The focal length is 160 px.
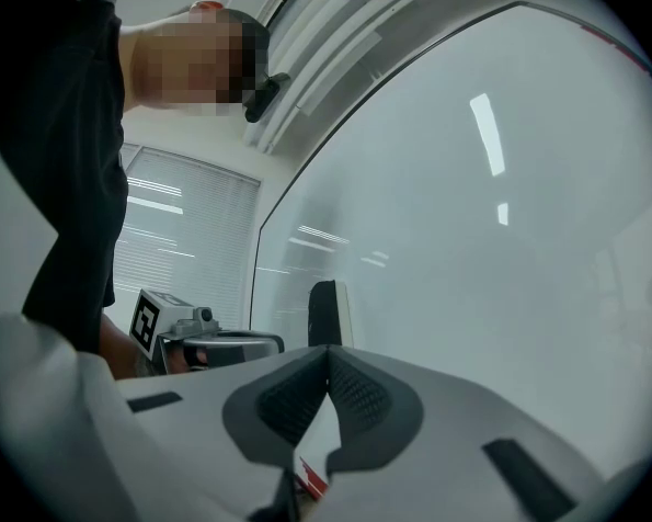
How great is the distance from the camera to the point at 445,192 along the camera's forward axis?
146mm

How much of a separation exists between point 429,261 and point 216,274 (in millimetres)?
1232

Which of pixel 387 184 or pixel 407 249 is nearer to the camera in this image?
pixel 407 249

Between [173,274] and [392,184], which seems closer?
[392,184]

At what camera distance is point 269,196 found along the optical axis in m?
1.39

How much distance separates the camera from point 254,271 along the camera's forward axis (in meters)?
0.82

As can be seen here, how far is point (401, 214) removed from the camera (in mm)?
188

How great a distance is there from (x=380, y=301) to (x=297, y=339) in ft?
0.75

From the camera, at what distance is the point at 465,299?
0.12 meters

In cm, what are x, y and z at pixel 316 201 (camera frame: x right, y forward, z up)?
(-2.4, 38.3, 14.3)

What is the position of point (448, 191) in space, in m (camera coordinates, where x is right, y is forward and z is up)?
(0.128, 0.143, 0.073)

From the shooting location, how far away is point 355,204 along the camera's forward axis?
0.26 metres

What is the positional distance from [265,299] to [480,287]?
592 mm

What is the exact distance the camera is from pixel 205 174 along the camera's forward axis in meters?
1.09

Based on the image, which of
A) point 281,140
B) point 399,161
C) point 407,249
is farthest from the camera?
point 281,140

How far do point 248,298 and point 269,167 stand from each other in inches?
48.83

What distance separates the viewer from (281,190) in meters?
1.48

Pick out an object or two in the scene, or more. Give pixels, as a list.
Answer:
- eraser (329, 310)
